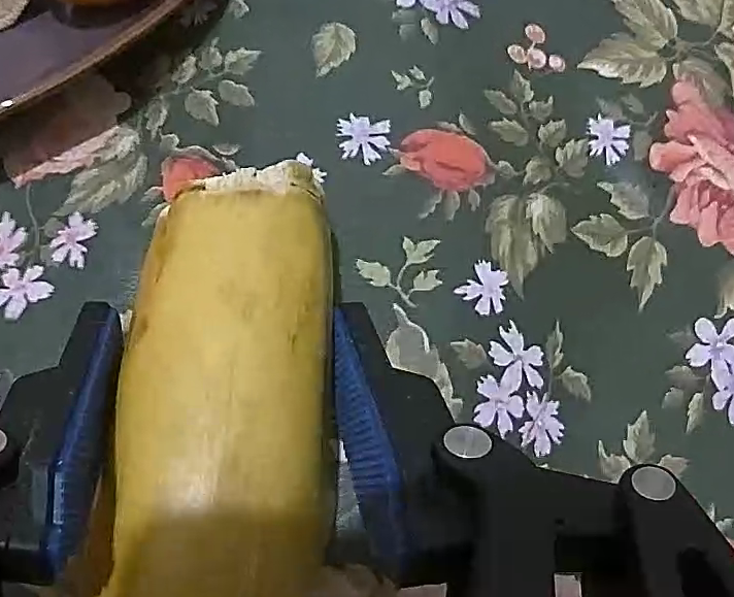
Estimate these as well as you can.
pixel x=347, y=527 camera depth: 11.6 centimeters
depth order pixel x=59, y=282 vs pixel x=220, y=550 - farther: pixel x=59, y=282
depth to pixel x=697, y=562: 6.9 centimeters
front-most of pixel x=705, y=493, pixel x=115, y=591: pixel x=115, y=591
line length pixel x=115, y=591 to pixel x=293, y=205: 7.3 centimeters
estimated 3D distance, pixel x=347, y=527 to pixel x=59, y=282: 8.2 centimeters
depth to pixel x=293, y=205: 11.4 centimeters
